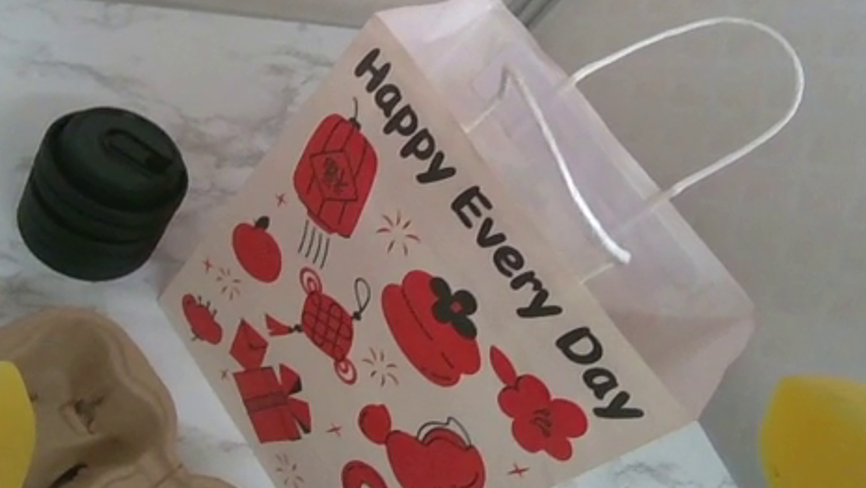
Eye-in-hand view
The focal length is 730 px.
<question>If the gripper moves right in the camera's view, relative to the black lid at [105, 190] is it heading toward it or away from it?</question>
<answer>away from it</answer>
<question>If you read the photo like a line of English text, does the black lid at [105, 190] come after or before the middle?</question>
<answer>before</answer>
